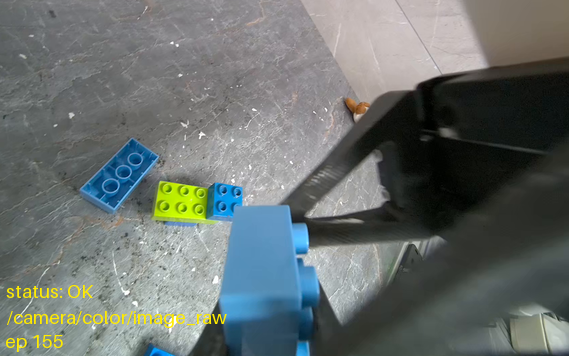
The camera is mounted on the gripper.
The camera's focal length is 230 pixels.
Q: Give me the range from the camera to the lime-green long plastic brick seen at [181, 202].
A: 21.7 cm.
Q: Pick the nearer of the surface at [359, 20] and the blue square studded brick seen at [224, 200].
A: The blue square studded brick seen at [224, 200].
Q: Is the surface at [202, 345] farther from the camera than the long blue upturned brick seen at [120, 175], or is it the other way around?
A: The long blue upturned brick seen at [120, 175].
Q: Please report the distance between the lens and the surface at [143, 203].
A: 22.9 cm.
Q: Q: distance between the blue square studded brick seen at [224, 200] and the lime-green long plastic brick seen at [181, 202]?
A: 4.1 cm.
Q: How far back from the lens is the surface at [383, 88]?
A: 65.1 cm.
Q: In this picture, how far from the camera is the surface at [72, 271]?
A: 18.3 cm.
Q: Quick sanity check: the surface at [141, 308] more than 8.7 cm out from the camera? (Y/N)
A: Y.
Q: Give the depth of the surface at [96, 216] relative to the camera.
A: 20.3 cm.
